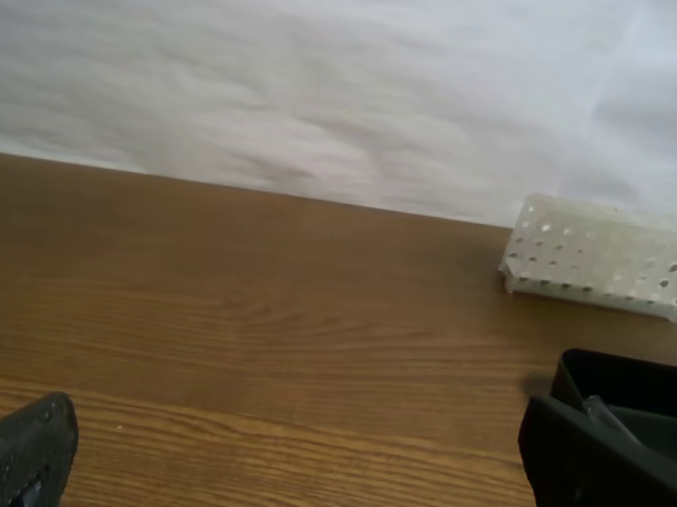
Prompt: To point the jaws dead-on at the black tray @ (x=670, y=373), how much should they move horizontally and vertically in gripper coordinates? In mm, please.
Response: 266mm to the right / 155mm down

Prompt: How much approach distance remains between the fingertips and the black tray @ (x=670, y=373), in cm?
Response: about 21cm

